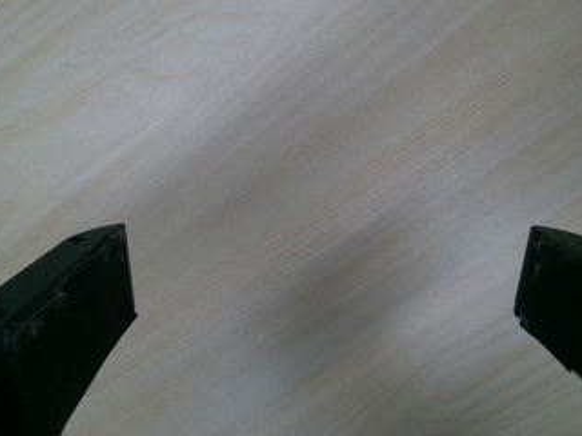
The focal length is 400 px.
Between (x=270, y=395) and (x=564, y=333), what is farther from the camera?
(x=270, y=395)

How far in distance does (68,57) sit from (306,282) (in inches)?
5.54

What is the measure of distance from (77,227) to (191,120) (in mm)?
67

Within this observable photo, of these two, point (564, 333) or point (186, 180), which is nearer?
point (564, 333)

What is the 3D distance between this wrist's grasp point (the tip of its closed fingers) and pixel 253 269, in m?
0.055

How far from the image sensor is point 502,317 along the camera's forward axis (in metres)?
0.153

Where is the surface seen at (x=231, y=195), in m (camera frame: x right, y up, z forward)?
(-0.024, 0.009, 0.162)

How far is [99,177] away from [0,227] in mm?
50

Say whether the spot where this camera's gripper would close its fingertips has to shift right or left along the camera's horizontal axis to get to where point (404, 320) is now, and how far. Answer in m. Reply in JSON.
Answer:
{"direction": "right", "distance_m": 0.036}

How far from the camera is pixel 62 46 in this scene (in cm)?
16.9

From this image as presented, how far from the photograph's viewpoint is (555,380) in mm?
151

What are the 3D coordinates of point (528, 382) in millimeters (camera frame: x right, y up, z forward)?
(92, -64, 152)

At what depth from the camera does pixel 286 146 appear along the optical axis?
161 millimetres

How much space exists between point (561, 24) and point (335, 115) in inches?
3.71

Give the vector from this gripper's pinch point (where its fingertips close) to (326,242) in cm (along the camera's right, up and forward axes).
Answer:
(0.6, -0.2, 4.5)

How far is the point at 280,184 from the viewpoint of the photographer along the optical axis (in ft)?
0.528

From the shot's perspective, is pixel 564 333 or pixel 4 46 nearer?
pixel 564 333

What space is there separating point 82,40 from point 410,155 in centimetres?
14.7

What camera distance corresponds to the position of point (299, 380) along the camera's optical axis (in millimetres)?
159

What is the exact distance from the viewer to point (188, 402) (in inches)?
6.38

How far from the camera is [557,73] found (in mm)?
154

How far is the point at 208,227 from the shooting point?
16.3 cm

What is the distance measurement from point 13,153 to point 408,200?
17.0 cm

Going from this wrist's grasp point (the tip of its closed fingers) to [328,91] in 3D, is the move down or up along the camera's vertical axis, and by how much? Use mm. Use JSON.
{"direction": "up", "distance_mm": 59}

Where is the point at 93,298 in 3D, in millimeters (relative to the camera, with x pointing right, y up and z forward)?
(-39, -16, 78)
